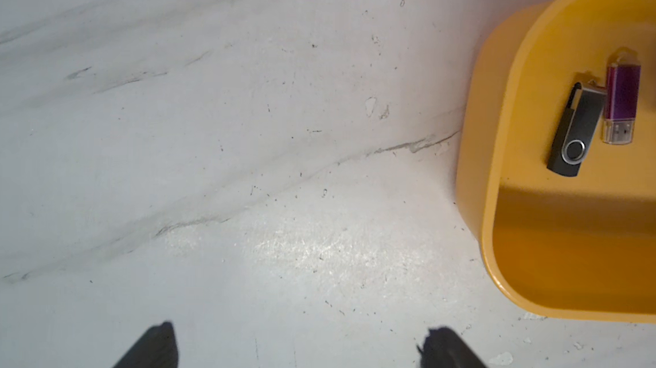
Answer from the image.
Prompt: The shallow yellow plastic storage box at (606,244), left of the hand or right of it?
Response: Right!

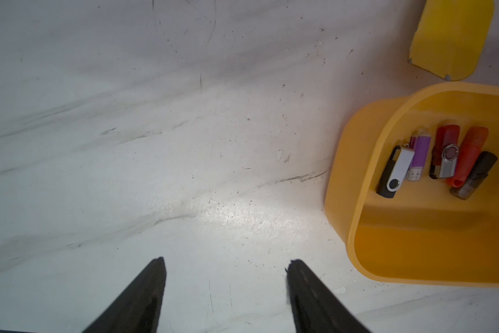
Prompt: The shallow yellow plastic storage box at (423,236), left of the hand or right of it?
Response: Right!

